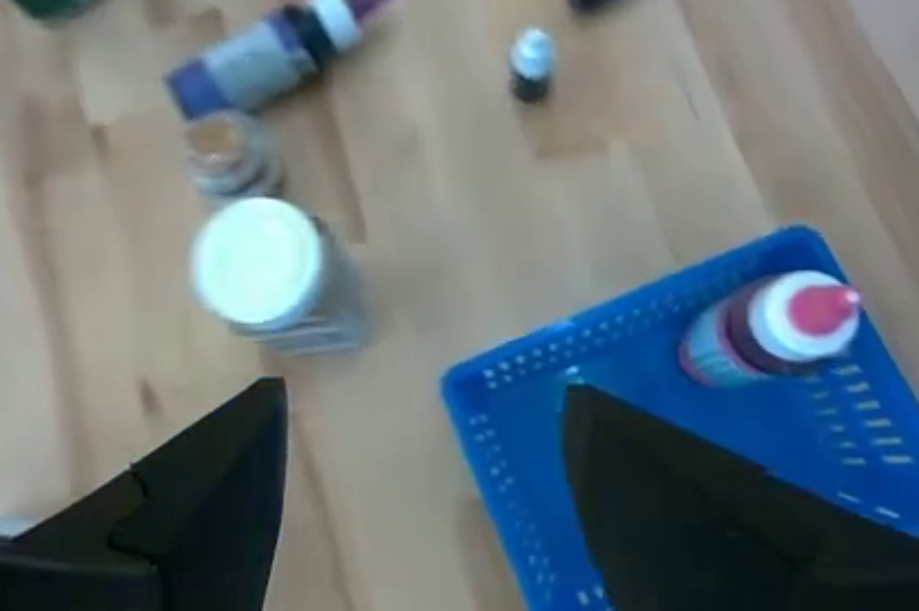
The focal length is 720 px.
Q1. pointing at the blue basket near [829, 426]: required horizontal and vertical move
(Unit: centimeters) Just the number. Positive means right and down.
A1. [+18.3, +10.0]

Q2. how much left or right till im lined up with the cap near [257, 249]
(Unit: centimeters) Just the number. Use signs: + is right.
A2. -4.6

Q3. Estimate how much forward motion is left before the fingertips draw even with the blue basket near [829, 426]. (Unit: centimeters) Just the number.
A3. 16.1

Q4. how far away is the cap near [257, 249] from the camera in this shot
(Unit: centimeters) Just the number.
A4. 24.7

